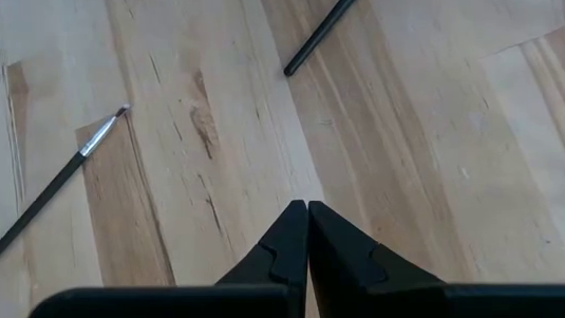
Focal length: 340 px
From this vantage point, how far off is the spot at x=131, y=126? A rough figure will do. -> 20 centimeters
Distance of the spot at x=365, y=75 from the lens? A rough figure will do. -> 17 centimeters
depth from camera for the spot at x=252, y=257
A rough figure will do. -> 7 centimeters
